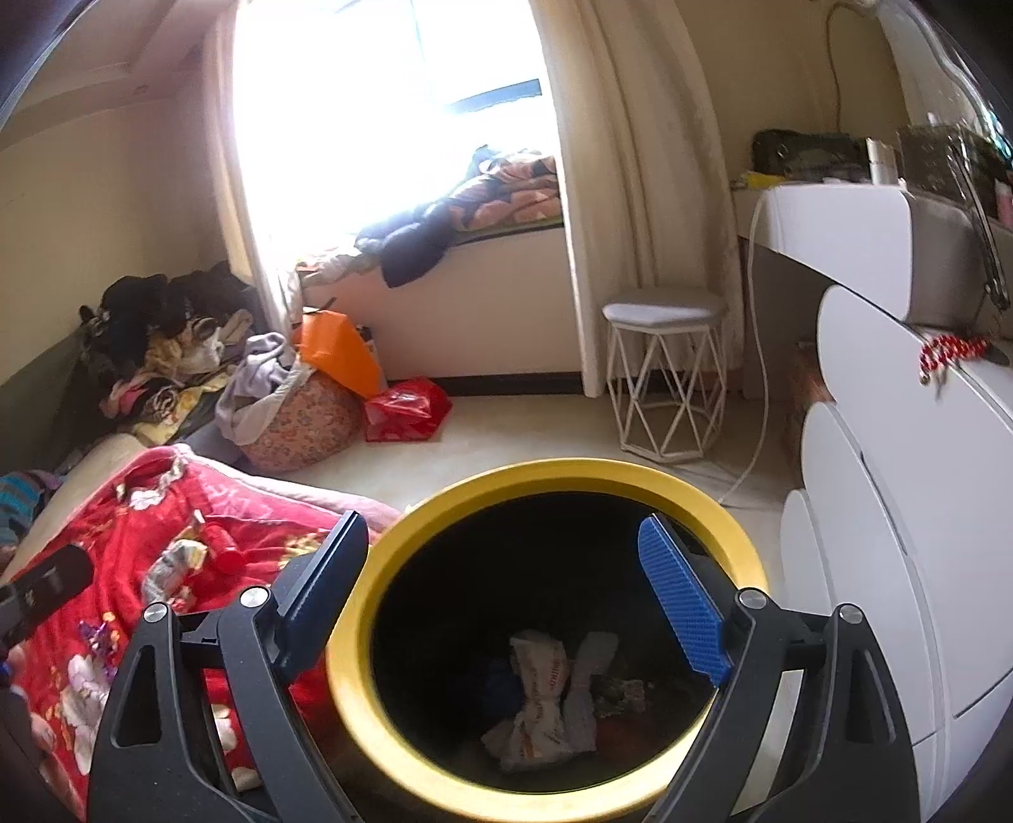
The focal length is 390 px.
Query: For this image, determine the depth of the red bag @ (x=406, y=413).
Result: The depth is 1.5 m.
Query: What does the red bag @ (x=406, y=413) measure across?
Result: Just about 0.4 m.
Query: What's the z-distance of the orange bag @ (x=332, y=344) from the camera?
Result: Looks like 1.4 m.
